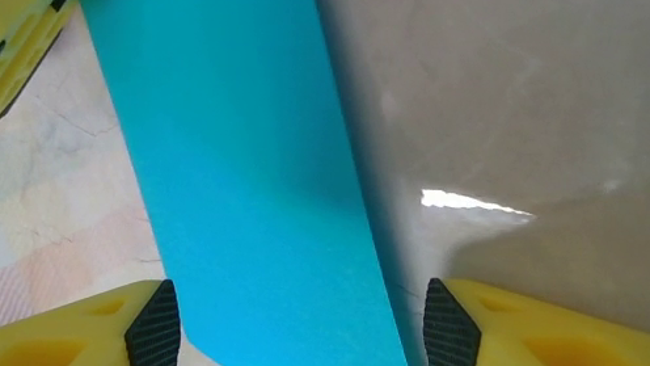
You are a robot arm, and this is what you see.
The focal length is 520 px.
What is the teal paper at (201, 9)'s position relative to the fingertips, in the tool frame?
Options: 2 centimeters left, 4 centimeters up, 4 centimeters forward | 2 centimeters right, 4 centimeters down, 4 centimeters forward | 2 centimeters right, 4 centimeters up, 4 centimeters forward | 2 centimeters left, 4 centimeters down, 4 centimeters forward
2 centimeters left, 4 centimeters up, 4 centimeters forward
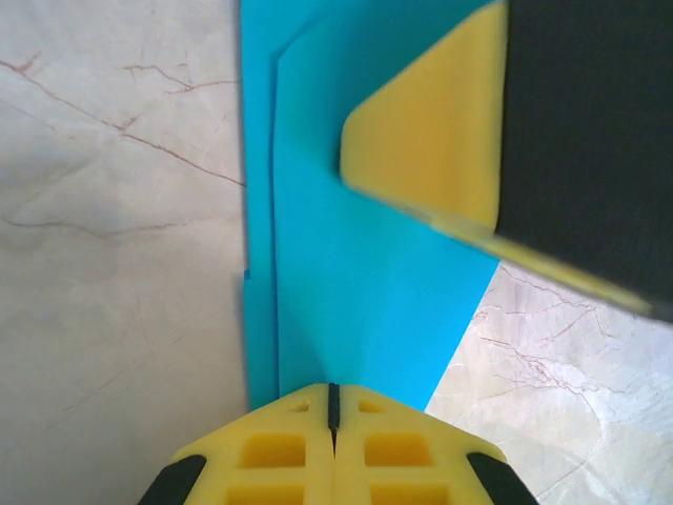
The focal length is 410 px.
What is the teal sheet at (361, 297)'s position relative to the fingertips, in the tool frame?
1 centimeter right, 2 centimeters up, 2 centimeters forward.
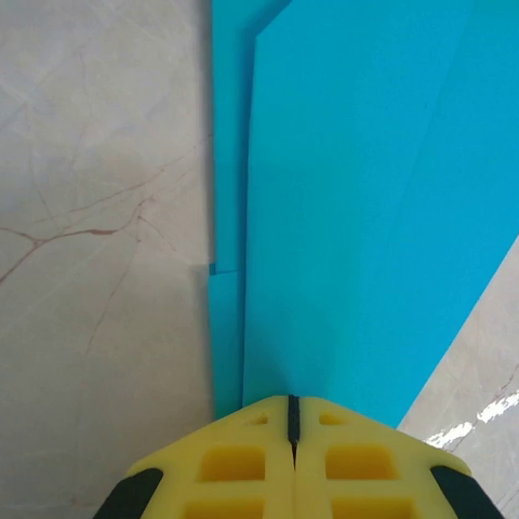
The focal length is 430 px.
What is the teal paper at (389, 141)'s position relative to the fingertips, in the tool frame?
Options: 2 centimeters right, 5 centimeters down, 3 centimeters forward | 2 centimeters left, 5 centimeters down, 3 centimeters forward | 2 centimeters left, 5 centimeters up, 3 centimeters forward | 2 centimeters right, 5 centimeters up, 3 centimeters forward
2 centimeters right, 5 centimeters up, 3 centimeters forward
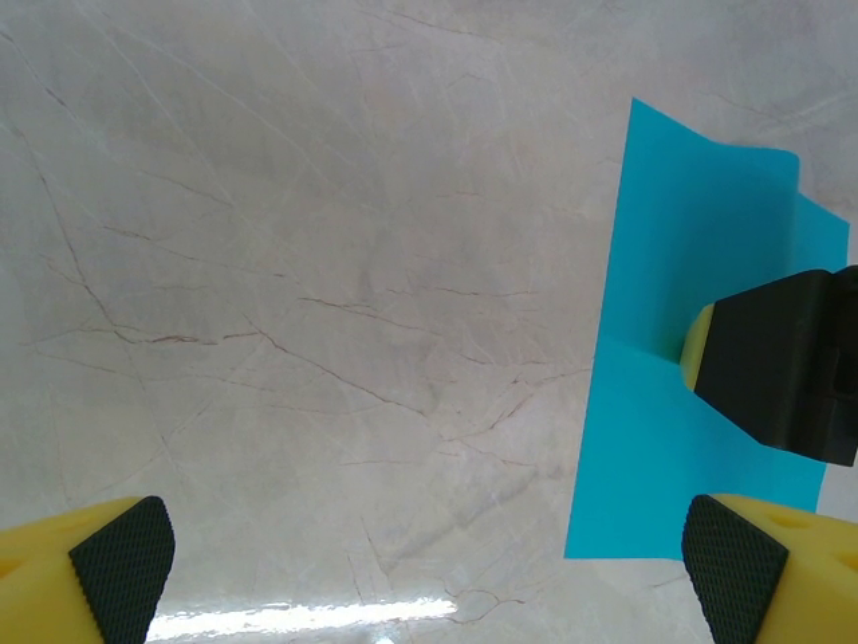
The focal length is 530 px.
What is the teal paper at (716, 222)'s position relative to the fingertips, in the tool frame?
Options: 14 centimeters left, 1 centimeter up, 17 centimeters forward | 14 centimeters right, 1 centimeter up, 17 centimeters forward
14 centimeters right, 1 centimeter up, 17 centimeters forward
